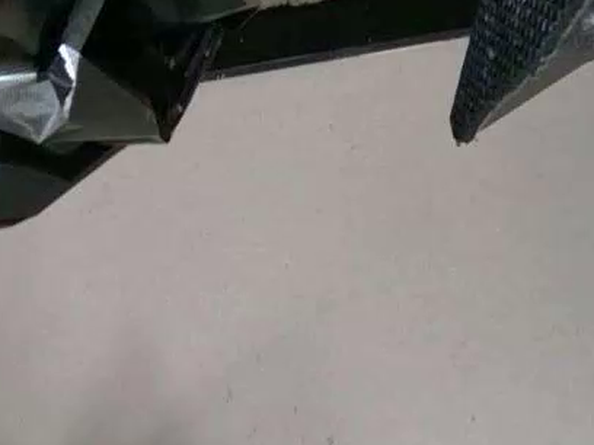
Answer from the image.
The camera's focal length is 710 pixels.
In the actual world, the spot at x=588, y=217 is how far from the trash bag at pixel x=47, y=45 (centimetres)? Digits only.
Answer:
52.0
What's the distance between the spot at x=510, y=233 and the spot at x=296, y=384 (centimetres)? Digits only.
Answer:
20.8
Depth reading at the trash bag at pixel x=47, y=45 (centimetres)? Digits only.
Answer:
22.8
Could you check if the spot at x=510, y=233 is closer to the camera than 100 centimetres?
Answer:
Yes.
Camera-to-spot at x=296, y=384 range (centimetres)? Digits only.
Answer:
58.4
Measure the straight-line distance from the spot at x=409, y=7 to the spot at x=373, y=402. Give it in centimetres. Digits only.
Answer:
29.9
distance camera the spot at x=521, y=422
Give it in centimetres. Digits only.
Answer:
56.9
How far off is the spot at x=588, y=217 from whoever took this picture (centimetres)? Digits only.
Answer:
62.8
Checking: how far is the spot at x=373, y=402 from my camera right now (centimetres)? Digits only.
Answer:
57.8
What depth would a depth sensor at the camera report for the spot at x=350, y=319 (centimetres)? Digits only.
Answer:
60.4
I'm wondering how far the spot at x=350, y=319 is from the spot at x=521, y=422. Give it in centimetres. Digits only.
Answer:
14.4
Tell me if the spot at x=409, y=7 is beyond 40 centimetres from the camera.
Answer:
Yes.
